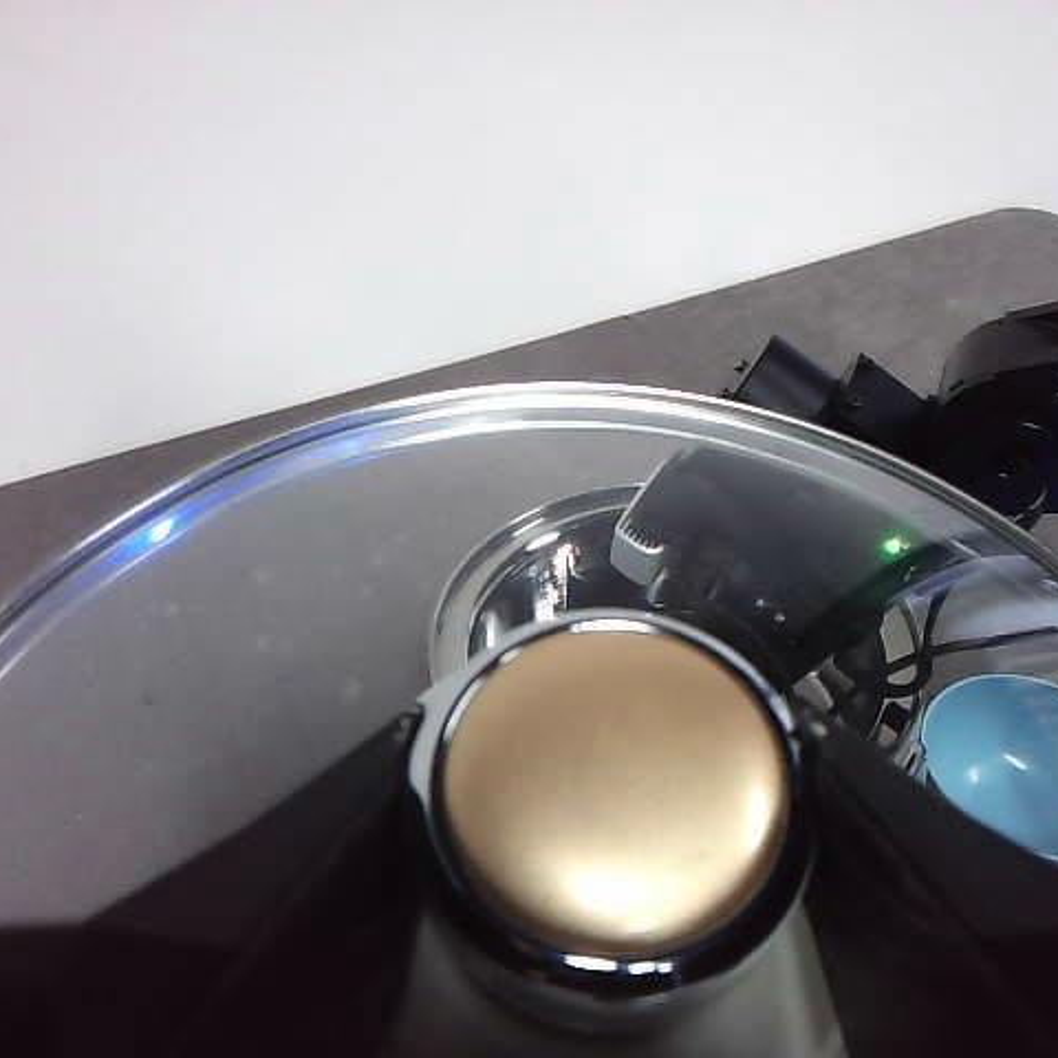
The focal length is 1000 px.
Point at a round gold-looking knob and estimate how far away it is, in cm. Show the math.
Location: (616, 772)
Endpoints: (441, 792), (787, 792)
Size in pixels = 787 − 441 = 346 px
True size ≈ 3.5 cm
Depth = focal length × true size / size in pixels = 1000 × 3.5 / 346 = 10.1 cm
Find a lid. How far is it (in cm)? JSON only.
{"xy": [219, 644], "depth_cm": 17.7}
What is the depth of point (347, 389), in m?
0.912
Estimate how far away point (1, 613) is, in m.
0.169
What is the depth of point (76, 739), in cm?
16.4
